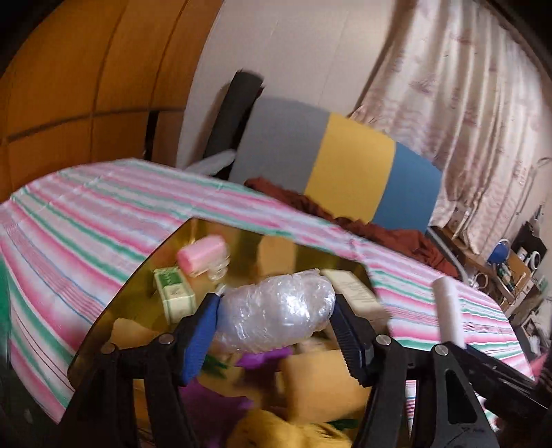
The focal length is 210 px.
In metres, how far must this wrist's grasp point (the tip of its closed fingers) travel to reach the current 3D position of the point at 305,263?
0.196

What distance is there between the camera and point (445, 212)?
43.37 inches

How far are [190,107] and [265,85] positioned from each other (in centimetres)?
52.1

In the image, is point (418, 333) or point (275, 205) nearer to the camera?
point (418, 333)

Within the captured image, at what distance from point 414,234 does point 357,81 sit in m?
0.964

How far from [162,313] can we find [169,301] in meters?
0.056

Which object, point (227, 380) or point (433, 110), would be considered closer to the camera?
point (227, 380)

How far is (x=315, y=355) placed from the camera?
14.2 centimetres

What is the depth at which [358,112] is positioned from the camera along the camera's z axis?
1.004 m

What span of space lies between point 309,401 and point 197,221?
10.64 inches

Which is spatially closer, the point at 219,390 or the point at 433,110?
the point at 219,390

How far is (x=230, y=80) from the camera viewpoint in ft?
3.336

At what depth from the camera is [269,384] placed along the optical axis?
0.559 feet

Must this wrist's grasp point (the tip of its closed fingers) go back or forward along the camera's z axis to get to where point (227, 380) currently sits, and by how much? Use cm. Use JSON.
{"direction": "forward", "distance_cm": 3.4}

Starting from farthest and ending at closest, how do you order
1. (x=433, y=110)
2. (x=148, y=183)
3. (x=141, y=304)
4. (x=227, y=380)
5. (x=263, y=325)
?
1. (x=433, y=110)
2. (x=148, y=183)
3. (x=141, y=304)
4. (x=227, y=380)
5. (x=263, y=325)

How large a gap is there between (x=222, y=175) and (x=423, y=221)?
3.781 feet

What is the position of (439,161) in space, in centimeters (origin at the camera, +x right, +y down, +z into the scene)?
(105.8, -51.1, 97.2)

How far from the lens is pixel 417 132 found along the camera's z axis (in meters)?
0.964

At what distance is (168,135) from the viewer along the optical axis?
3.535 feet

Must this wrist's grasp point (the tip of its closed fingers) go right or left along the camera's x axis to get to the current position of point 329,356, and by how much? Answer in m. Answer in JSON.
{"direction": "right", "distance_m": 0.043}

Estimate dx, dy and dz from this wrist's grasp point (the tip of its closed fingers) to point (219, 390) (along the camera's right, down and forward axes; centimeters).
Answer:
(-5.0, 10.2, 2.3)

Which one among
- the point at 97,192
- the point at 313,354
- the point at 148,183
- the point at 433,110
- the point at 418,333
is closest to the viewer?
the point at 313,354

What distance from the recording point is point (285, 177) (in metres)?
0.995

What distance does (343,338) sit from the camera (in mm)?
85

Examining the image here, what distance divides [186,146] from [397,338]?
4.971 feet

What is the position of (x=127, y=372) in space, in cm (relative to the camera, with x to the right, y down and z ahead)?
(-5.7, 5.1, 5.5)

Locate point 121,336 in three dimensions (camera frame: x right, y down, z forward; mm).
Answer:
(-127, 80, 129)
